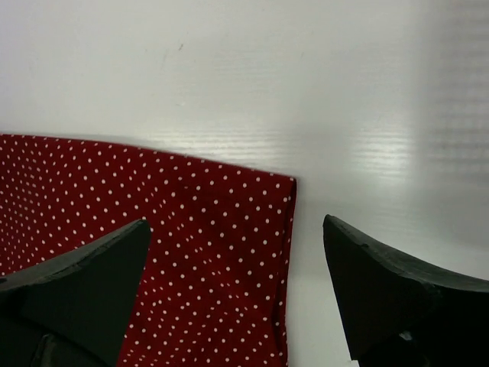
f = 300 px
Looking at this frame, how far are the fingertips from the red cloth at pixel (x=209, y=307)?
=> About 15.4 cm
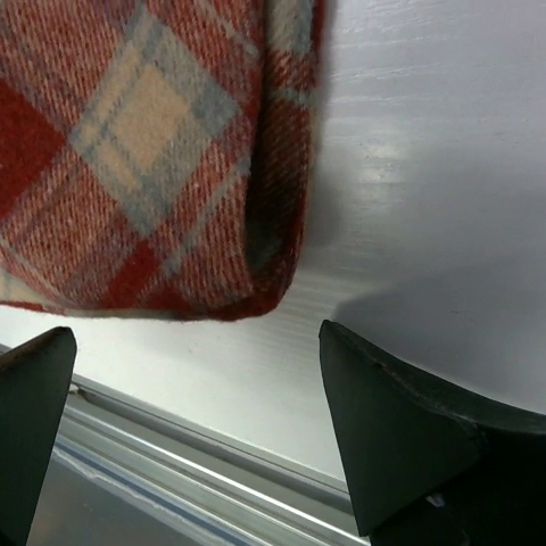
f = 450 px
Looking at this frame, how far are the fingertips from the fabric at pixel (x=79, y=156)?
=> About 6.6 cm
